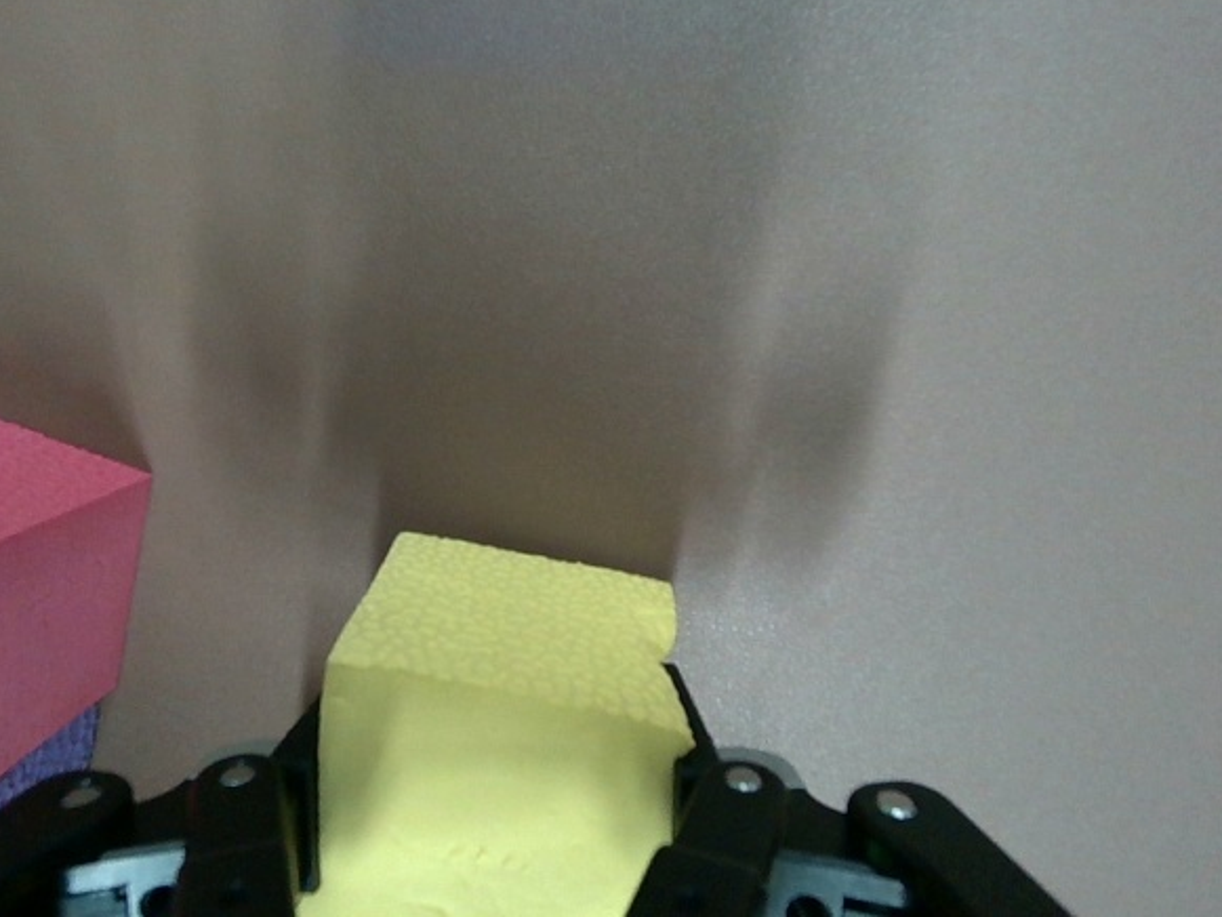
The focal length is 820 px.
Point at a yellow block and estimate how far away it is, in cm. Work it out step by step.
Pixel: (505, 732)
Endpoints: (322, 721), (671, 760)
Apparent span = √((671 - 322)² + (760 - 721)²) = 351 px
Actual span ≈ 5.3 cm
Depth = focal length · actual span / apparent span = 820 · 5.3 / 351 = 12.4 cm
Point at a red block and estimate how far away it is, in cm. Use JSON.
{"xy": [11, 526], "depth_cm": 15.2}
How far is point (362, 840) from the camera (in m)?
0.125
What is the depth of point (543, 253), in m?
0.167
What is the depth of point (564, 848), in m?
0.124
